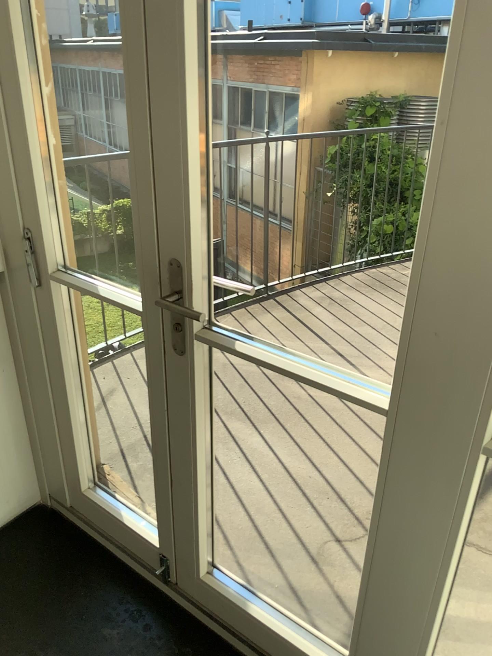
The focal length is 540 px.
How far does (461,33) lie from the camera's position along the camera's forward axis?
2.23ft

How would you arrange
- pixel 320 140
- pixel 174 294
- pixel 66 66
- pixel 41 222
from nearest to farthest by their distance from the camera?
pixel 174 294, pixel 41 222, pixel 66 66, pixel 320 140

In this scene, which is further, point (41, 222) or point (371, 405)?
point (41, 222)

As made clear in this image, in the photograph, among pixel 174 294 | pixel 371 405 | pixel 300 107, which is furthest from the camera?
pixel 300 107

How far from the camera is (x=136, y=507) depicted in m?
2.01

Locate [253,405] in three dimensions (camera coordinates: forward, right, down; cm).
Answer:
(256, 3, 37)

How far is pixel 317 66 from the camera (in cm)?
275

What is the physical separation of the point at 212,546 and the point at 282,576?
0.81 ft

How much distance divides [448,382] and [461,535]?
13.4 inches

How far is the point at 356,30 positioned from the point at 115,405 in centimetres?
219

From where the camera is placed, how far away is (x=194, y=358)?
1264 millimetres

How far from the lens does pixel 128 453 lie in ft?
7.79

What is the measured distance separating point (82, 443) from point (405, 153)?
3028mm

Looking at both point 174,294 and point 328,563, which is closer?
point 174,294

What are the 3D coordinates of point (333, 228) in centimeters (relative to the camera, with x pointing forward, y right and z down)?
(337, 53, -61)

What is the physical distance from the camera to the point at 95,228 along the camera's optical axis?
187 centimetres

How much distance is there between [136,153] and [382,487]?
2.68 ft

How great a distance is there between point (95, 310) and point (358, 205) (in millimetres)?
2128

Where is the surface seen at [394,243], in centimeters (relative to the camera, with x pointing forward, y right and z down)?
(398, 108, -60)

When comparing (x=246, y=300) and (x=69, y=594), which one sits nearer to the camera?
(x=69, y=594)

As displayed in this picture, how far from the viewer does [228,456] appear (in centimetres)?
222

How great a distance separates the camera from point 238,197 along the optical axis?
2.53m

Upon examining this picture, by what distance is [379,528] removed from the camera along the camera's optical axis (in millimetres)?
1053
